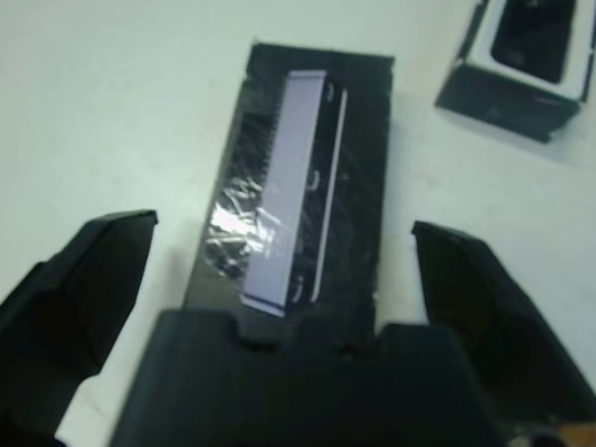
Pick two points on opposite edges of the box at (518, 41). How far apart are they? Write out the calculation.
Actual size: about 5.1 cm
Edge pixels: (471, 25), (591, 67)
Size in pixels = sqrt((591 - 471)^2 + (67 - 25)^2) = 127 px
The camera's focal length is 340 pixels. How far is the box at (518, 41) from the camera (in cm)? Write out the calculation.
Distance from the camera = focal length * actual size / size in pixels = 340 * 5.1 / 127 = 13.7 cm
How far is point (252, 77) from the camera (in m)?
0.132
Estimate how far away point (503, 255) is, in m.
0.132
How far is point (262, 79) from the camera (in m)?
0.131
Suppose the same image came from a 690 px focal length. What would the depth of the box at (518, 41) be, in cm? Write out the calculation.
Distance from the camera = focal length * actual size / size in pixels = 690 * 5.1 / 127 = 27.7 cm
